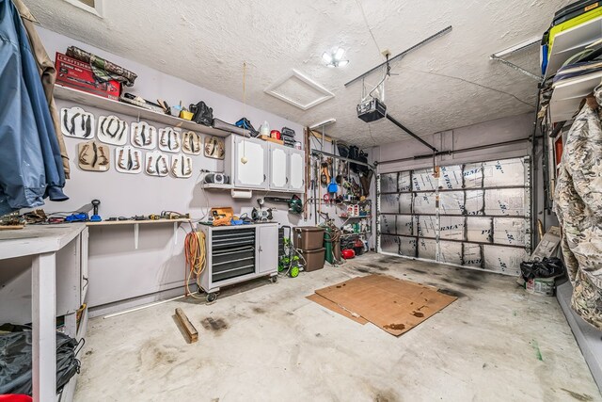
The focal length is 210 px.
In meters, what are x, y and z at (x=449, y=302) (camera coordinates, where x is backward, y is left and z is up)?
(-2.88, -2.01, -1.38)

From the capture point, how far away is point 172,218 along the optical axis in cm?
273

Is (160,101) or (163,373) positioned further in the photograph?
(160,101)

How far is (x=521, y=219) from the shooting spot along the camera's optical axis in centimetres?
423

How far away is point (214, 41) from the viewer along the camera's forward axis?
7.86 ft

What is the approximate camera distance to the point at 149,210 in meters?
2.83

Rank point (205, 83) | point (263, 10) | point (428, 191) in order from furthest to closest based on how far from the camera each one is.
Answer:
point (428, 191)
point (205, 83)
point (263, 10)

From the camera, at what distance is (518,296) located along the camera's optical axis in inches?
123

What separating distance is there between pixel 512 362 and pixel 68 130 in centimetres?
487

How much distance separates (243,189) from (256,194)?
0.60 meters

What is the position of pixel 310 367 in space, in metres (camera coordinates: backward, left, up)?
(-1.71, -0.08, -1.34)

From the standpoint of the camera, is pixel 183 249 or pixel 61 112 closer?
pixel 61 112

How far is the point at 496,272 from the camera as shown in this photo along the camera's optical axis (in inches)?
173

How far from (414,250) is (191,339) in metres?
5.38

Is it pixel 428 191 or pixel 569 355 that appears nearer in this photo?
pixel 569 355

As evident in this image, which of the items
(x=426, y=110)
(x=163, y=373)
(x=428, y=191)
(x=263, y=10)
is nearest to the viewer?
(x=163, y=373)

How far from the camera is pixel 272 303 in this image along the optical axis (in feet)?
9.24

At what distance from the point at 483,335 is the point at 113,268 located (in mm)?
4199

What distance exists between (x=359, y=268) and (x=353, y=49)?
12.7 feet

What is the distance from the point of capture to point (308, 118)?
4418 millimetres

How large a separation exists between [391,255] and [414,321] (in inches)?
147

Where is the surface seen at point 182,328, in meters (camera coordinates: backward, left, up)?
(-2.22, 1.23, -1.33)

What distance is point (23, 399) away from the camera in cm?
93
